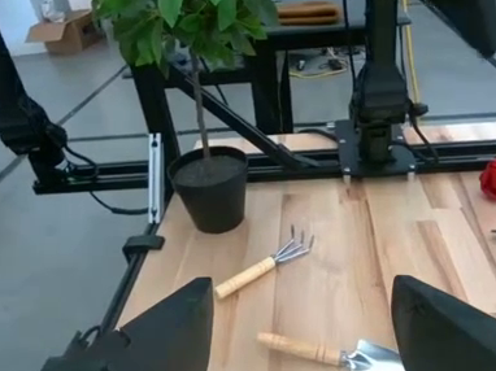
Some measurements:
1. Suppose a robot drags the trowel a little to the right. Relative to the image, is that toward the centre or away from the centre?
away from the centre
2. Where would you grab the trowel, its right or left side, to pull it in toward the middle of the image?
left
